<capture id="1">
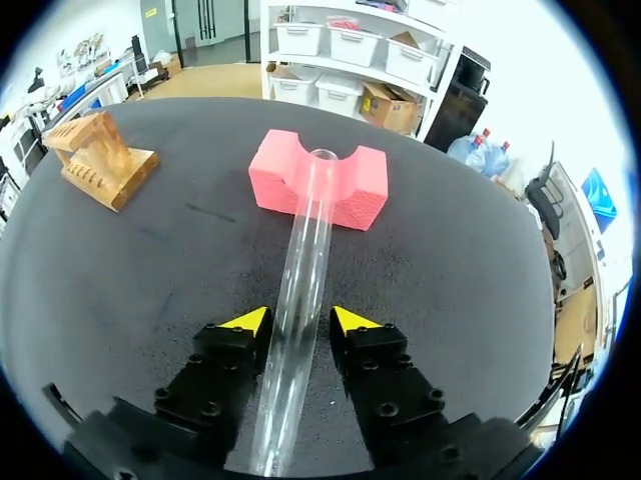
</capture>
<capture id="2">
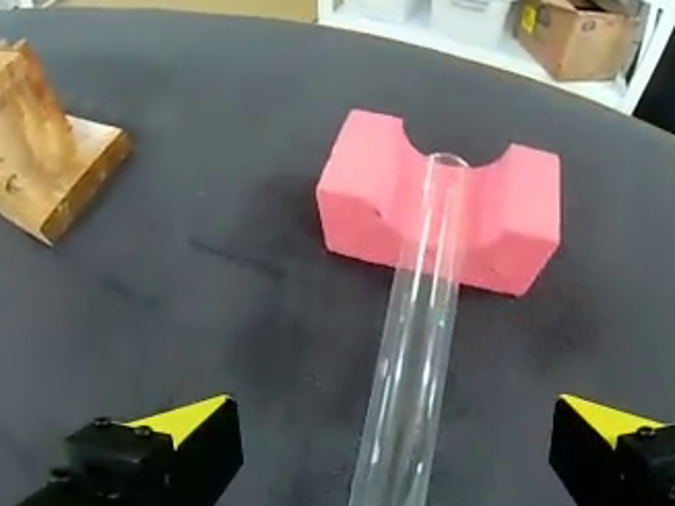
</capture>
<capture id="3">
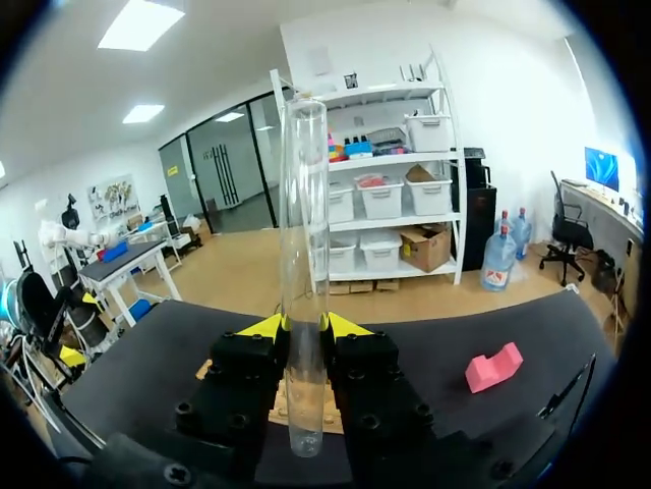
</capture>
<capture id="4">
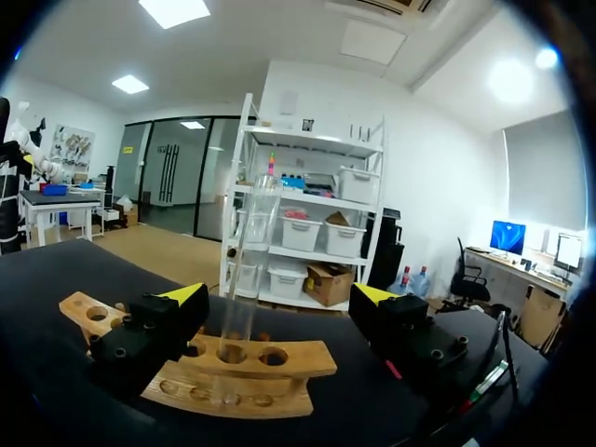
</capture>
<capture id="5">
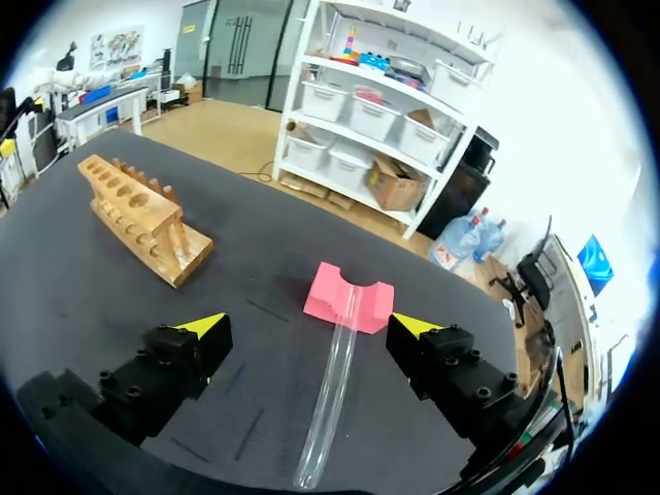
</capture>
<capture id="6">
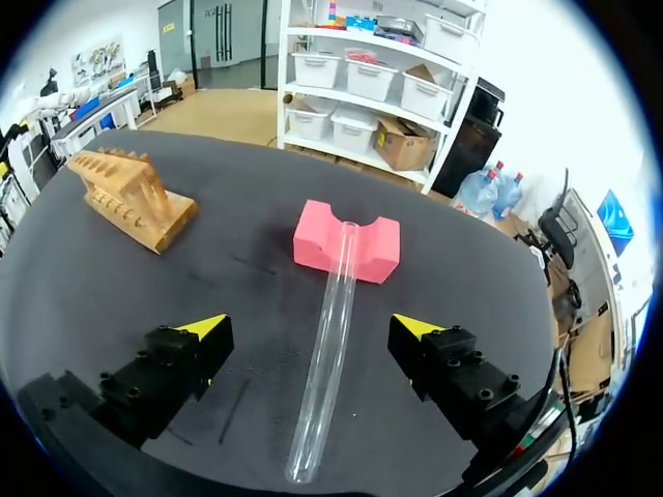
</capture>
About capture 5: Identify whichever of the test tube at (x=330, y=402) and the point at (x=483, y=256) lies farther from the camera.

The point at (x=483, y=256)

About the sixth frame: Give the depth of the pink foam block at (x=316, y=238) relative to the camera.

Roughly 0.163 m

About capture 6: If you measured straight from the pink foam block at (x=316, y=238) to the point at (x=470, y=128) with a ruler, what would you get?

Roughly 1.557 m

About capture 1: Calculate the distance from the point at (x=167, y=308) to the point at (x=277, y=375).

Roughly 0.079 m

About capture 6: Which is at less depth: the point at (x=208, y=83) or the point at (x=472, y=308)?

The point at (x=472, y=308)

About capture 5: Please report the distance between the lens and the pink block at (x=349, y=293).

Roughly 0.204 m

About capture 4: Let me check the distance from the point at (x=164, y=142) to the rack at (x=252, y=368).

Roughly 4.171 m

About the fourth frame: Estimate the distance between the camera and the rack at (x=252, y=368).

Roughly 0.102 m

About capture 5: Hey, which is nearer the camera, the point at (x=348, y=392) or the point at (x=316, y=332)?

The point at (x=348, y=392)

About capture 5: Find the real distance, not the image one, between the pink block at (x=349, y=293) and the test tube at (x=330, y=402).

Roughly 0.108 m

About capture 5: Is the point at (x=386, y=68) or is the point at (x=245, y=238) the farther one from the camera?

The point at (x=386, y=68)

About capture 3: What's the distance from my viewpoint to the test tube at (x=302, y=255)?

Roughly 0.094 m

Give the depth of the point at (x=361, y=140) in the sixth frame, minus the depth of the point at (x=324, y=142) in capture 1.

1.129 m

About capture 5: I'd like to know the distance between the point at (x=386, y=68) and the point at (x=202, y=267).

Roughly 1.362 m

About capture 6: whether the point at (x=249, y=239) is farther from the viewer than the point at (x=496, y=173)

No

